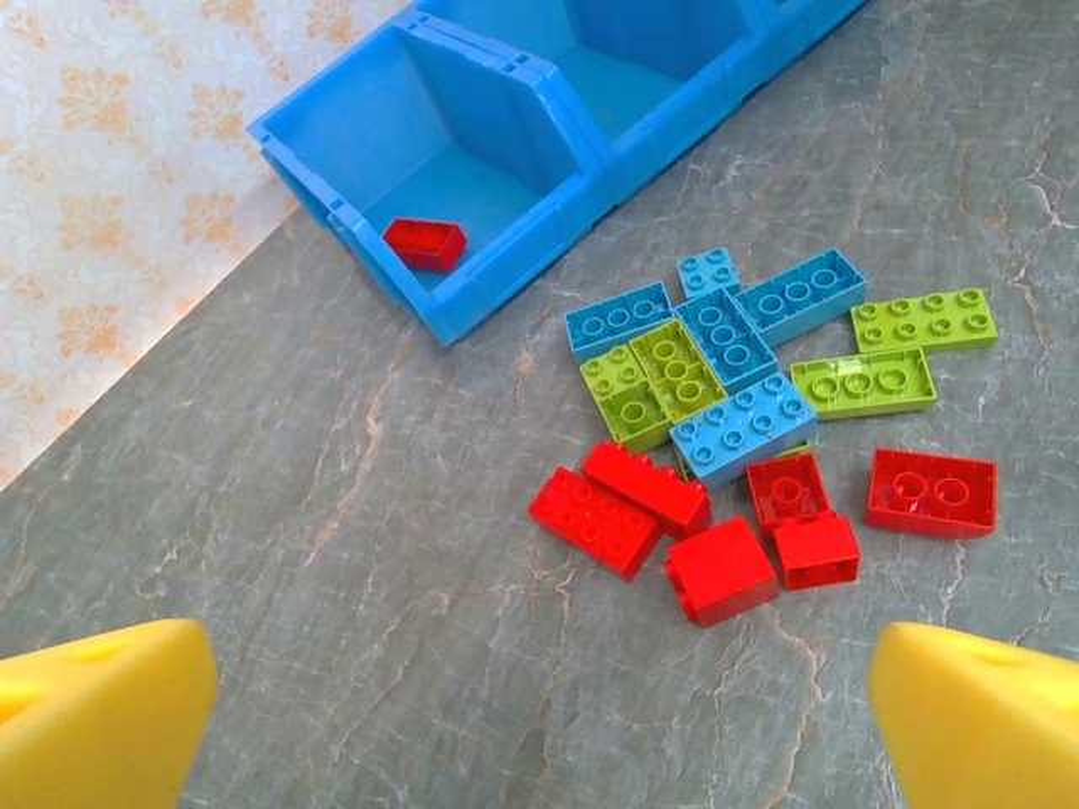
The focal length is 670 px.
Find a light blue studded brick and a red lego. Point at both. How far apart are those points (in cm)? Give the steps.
Light blue studded brick: pixel (766, 420), depth ≈ 31.8 cm
Red lego: pixel (931, 496), depth ≈ 29.1 cm
Offset across the image ≈ 7.2 cm
Depth offset = 31.8 - 29.1 = 2.7 cm
Distance = √(offset across the image² + depth offset²) = √(7.2² + 2.7²) = 7.7 cm
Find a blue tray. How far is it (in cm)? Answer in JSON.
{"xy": [508, 118], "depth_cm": 46.2}
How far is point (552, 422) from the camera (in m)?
0.402
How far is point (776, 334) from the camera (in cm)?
36.6
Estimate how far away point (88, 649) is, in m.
0.081
